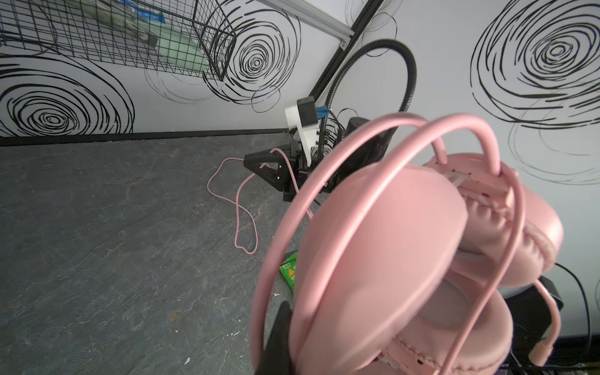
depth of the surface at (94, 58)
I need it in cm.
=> Around 43 cm.
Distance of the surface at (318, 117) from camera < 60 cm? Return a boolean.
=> True
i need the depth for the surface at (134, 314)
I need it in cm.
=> Around 39 cm.
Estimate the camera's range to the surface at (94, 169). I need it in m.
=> It's roughly 0.48 m from the lens.
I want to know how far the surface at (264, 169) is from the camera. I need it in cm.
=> Close to 36 cm.
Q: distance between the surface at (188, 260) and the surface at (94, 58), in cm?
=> About 44 cm.
